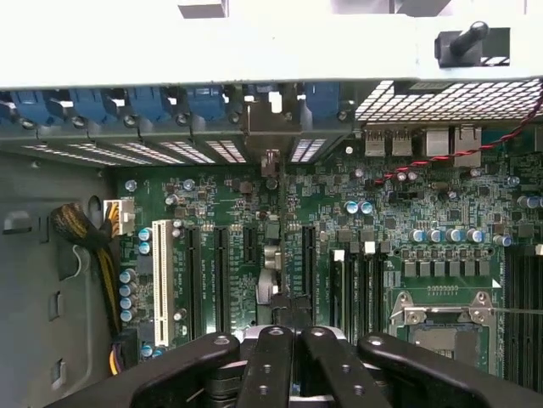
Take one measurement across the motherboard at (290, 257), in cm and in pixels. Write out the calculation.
Physical size ≈ 27.6 cm
Endpoints: (121, 257), (508, 257)
Apparent size = 508 − 121 = 387 px
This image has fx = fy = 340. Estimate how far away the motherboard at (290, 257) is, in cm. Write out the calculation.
Distance from the camera = focal length × physical size ÷ apparent size = 340 × 27.6 ÷ 387 = 24.2 cm
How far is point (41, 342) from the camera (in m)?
0.170
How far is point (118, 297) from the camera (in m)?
0.235
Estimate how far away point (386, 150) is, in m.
0.226
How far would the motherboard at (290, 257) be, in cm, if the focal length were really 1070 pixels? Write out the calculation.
Distance from the camera = focal length × physical size ÷ apparent size = 1070 × 27.6 ÷ 387 = 76.3 cm
